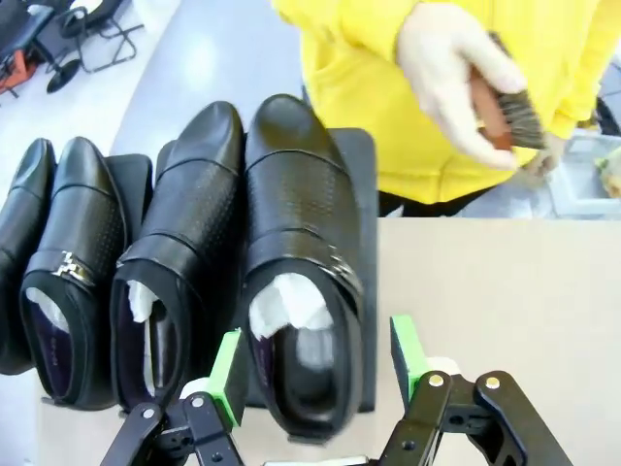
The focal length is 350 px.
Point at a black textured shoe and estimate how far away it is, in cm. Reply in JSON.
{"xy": [303, 288], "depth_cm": 20.7}
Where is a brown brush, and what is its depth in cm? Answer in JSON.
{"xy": [511, 123], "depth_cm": 21.2}
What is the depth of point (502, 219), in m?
0.386
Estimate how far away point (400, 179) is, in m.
0.532
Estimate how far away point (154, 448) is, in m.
0.086
